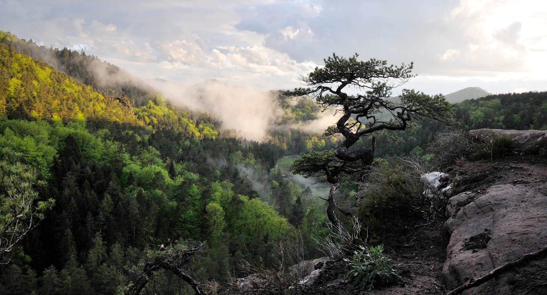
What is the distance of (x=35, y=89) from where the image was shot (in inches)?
2598

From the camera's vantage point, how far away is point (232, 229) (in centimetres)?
4509

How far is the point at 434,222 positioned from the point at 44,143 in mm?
57481

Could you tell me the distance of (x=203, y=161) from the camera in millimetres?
77500

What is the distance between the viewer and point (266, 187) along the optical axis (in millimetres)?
71000

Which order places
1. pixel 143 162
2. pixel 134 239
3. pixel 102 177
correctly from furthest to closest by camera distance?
pixel 143 162 → pixel 102 177 → pixel 134 239

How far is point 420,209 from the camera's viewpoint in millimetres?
6320

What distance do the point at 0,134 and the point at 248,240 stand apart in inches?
1696

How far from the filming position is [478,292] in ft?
10.9

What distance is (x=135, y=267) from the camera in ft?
19.3

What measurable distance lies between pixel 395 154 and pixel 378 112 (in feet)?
10.6

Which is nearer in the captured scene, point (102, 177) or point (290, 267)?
point (290, 267)

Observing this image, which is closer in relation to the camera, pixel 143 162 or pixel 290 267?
pixel 290 267

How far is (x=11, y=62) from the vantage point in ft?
226

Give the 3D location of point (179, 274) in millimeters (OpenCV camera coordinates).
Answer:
(-1716, 2319, 4922)

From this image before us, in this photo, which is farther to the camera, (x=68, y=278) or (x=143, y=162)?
(x=143, y=162)

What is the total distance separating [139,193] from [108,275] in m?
18.3

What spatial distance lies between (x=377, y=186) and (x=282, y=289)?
384cm

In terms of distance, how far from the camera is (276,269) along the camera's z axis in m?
5.71

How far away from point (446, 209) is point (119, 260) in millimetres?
30445

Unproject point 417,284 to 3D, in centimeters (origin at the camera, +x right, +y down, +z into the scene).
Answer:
(226, 215, 422)

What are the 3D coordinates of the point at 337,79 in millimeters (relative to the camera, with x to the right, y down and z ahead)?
(2418, -2597, 10195)

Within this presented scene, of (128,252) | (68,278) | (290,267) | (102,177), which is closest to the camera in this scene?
(290,267)
